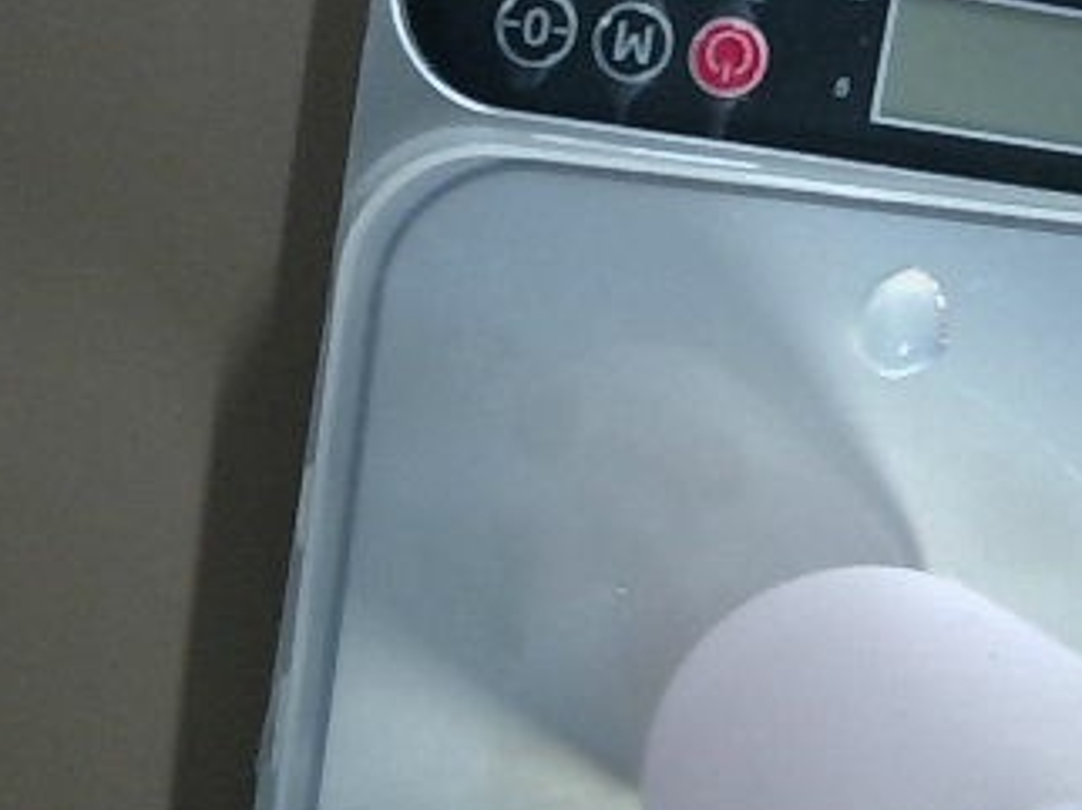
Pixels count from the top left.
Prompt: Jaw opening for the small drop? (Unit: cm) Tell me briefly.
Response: A grasp on the small drop requires a jaw opening of about 1.4 centimetres.

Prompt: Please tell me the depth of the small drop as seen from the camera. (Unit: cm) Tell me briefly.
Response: The range from the camera to the small drop is 22.8 centimetres.

